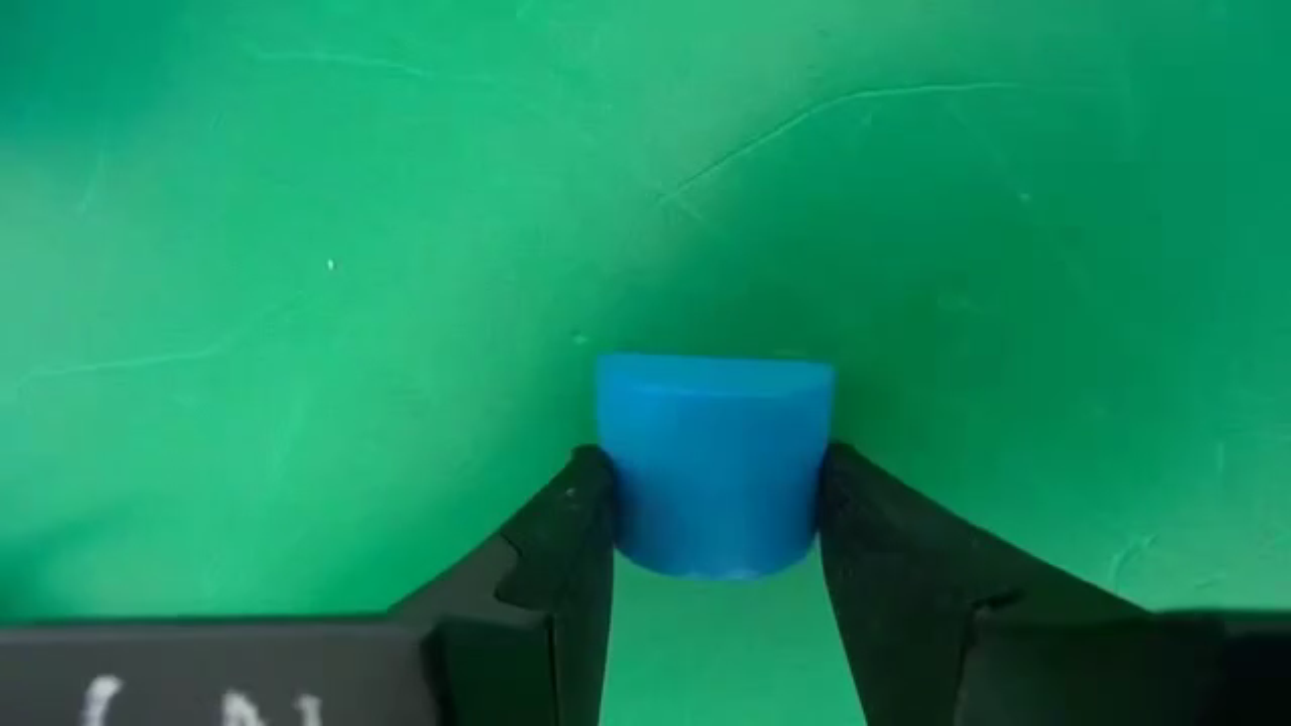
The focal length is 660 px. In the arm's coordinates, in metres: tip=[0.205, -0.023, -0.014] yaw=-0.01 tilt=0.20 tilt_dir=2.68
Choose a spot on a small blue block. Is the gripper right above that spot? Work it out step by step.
Small blue block: pixel (715, 458)
Going straight down, the gripper lands at: (711, 482)
Gap right in the picture ≈ 0.001 m
Gap up in the picture ≈ 0.011 m
Picture right, in the arm's axes = (cos(yaw), sin(yaw)) = (cos(-0.01), sin(-0.01)) = (1.000, -0.010)
Picture up, in the arm's axes = (-sin(yaw), cos(yaw)) = (0.010, 1.000)
Move = gap right × picture right + gap up × picture up = 0.001 × (1.000, -0.010) + 0.011 × (0.010, 1.000) = (0.001, 0.011) m
Target = tip + move = (0.205, -0.023) + (0.001, 0.011) = (0.206, -0.012) m
Length of the move = √(0.001² + 0.011²) = 0.011 m
Lined up (within 0.02 m)? 0.011 < 0.02, so yes
